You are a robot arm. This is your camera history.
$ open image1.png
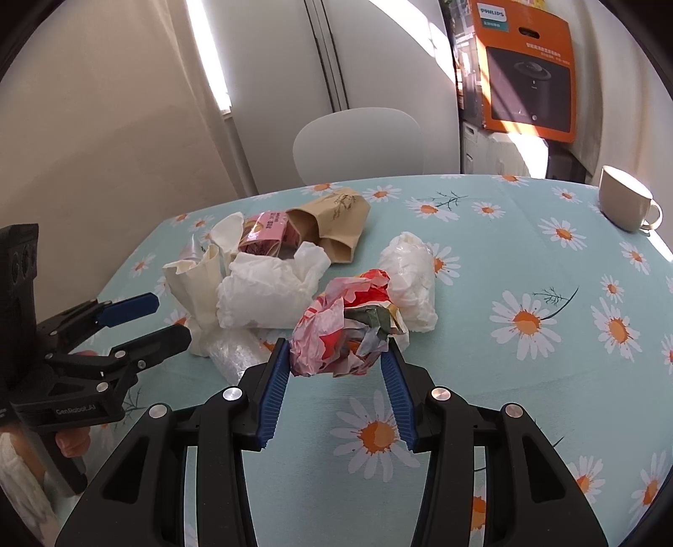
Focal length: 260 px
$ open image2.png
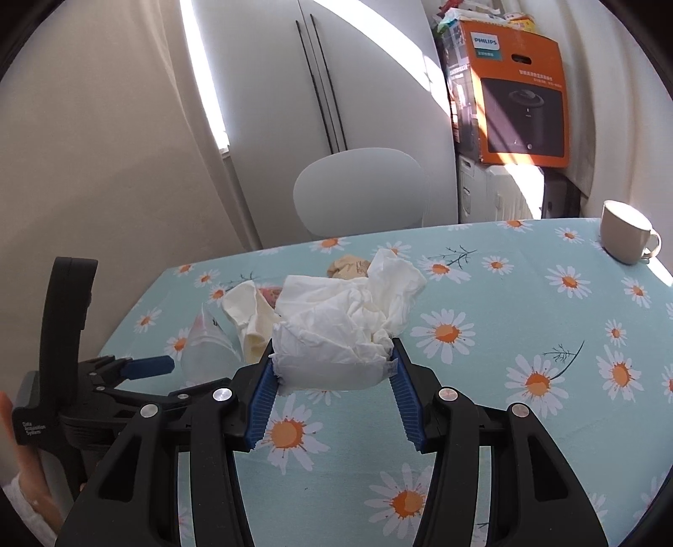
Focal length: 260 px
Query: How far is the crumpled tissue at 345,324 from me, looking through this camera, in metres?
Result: around 0.099 metres
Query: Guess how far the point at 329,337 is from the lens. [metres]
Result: around 0.099 metres
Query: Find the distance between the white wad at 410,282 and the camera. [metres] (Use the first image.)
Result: around 0.150 metres
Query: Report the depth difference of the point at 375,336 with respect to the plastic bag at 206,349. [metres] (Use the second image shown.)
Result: around -0.090 metres
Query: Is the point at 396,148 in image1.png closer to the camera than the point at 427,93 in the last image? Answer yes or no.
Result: yes
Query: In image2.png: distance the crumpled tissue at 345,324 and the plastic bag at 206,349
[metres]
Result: around 0.154 metres
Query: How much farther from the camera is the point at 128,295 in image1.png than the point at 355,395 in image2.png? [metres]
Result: 0.107 metres
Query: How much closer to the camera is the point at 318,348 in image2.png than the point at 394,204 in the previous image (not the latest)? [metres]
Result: 0.207 metres
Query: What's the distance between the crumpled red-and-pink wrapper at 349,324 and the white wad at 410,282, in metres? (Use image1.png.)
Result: around 0.064 metres
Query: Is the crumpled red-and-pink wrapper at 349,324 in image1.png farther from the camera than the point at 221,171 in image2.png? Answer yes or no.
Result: no
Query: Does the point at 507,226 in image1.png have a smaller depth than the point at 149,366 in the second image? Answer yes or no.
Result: no
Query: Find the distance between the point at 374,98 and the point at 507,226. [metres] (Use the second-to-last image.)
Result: around 0.912 metres
